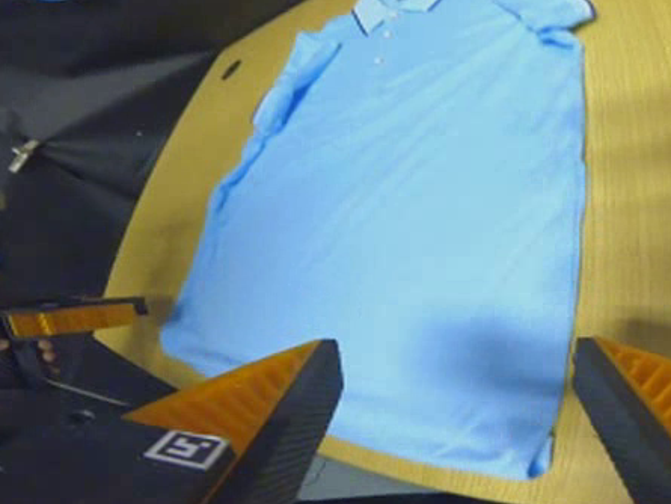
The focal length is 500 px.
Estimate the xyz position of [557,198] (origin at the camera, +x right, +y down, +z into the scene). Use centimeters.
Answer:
(13.4, -3.4, 26.8)

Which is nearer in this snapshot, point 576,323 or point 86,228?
point 576,323

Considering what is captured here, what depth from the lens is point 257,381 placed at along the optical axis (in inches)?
5.23

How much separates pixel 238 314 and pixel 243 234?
0.101m

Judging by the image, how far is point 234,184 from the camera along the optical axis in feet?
1.834

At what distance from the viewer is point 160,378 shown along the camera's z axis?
19.78 inches

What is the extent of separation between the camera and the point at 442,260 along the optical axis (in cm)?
31.4

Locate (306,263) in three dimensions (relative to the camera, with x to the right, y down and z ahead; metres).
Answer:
(-0.025, 0.011, 0.411)

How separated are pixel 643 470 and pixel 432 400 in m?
0.199

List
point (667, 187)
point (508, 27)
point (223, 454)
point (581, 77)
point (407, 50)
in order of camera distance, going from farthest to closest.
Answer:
point (407, 50), point (508, 27), point (581, 77), point (667, 187), point (223, 454)

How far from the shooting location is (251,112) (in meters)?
0.637

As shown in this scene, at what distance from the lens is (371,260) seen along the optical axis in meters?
0.359

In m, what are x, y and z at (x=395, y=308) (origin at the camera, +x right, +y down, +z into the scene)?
(0.040, 0.044, 0.326)

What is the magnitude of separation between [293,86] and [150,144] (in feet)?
1.690

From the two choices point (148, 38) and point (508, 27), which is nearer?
point (508, 27)

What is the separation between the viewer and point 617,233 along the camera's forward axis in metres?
0.233

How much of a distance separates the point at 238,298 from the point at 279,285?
0.194ft

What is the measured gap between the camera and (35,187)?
989 mm

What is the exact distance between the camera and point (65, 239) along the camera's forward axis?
1160 millimetres

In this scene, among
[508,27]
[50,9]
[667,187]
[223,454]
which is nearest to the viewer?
[223,454]

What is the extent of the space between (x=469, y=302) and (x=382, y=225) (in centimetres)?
10.9

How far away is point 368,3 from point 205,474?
1.890 feet
